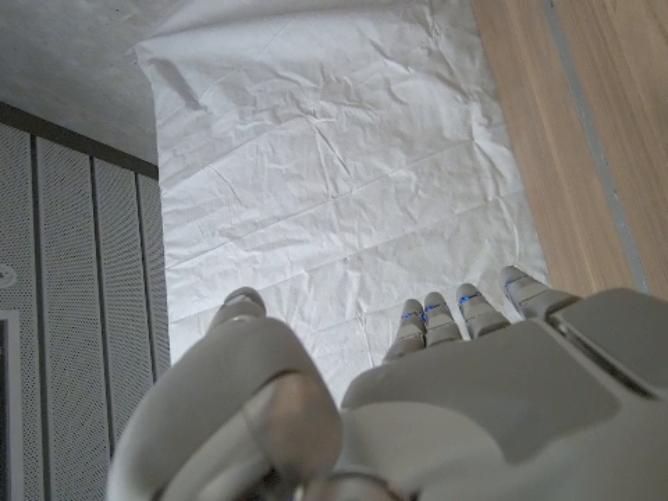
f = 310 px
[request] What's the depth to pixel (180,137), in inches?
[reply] 34.4 inches
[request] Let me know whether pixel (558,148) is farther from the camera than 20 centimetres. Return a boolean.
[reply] true
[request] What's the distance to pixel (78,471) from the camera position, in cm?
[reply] 113.3 centimetres
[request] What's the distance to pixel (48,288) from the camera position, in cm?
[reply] 121.1 centimetres
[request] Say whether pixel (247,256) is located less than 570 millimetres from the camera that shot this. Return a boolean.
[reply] false
